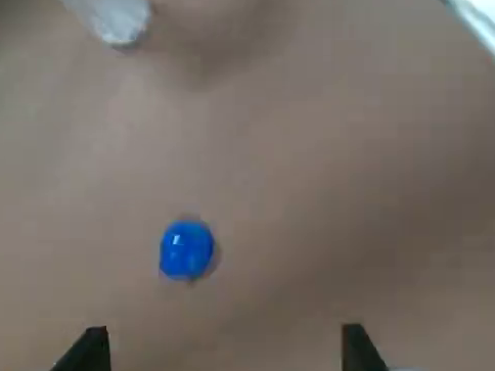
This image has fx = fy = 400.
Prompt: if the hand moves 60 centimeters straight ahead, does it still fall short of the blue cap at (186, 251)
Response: No

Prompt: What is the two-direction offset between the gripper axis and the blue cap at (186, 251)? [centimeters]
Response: Shift 6.4 centimeters to the left and 4.8 centimeters down.

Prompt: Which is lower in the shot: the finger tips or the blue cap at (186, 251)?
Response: The finger tips are lower in the shot.

